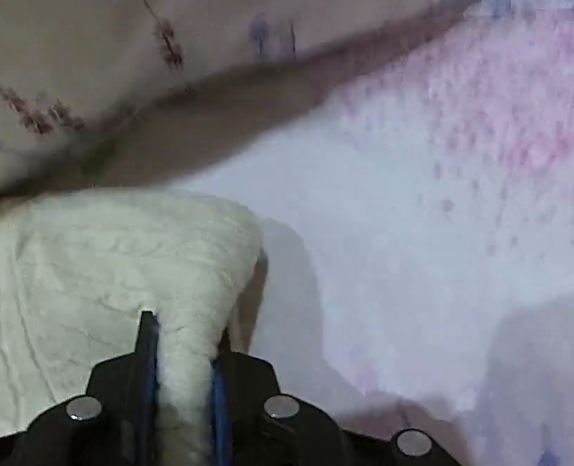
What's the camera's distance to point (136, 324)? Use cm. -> 10.9 cm
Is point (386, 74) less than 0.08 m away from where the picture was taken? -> No
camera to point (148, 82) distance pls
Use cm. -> 16.3 cm
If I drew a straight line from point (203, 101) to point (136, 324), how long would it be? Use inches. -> 5.0 in
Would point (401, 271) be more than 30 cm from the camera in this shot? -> No
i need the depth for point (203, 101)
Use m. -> 0.200 m
